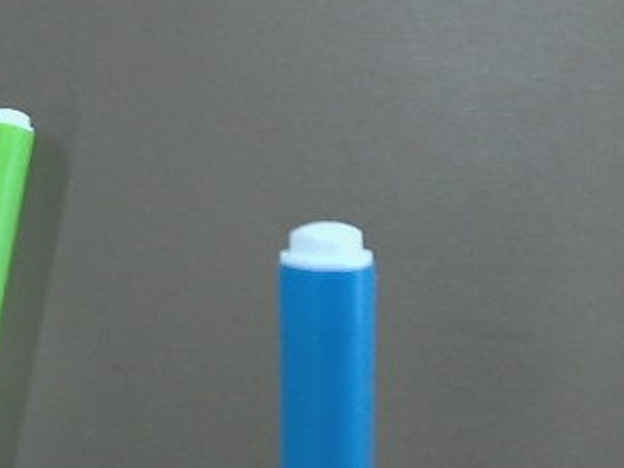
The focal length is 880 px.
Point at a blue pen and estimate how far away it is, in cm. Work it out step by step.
Location: (328, 273)
Endpoints: (282, 428), (371, 428)
Size in pixels = 371 - 282 = 89 px
Real size ~ 1.5 cm
Depth = focal length * real size / size in pixels = 880 * 1.5 / 89 = 14.8 cm
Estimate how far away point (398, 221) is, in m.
0.278
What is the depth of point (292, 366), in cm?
14.7
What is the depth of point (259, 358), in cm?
27.0
